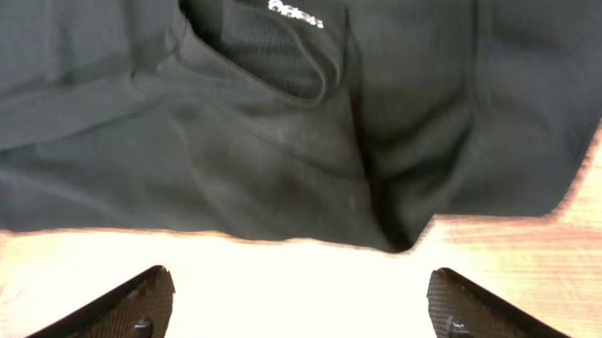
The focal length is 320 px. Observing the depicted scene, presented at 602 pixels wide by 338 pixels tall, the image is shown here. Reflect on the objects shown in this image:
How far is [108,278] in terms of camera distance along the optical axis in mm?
290

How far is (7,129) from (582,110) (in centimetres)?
40.8

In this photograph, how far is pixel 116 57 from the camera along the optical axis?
8.62 inches

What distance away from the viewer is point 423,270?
8.16 inches

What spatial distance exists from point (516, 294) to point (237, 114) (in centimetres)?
20.9

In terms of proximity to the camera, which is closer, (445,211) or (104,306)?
(104,306)

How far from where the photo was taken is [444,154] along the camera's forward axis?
182 millimetres

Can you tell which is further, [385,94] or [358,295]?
[358,295]

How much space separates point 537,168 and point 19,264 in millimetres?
453

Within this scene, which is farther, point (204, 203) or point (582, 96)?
point (204, 203)

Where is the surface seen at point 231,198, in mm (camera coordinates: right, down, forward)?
(-47, 20, 213)

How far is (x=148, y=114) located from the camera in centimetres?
22.6

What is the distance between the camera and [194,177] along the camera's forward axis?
0.741 feet

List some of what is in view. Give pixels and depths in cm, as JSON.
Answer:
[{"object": "garment", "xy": [283, 140], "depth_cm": 19.4}]

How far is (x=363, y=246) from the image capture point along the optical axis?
7.82 inches

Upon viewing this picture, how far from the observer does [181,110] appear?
21.6 cm

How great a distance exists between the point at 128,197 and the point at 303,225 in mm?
151

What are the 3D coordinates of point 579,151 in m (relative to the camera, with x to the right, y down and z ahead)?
(0.146, -0.009, 0.165)
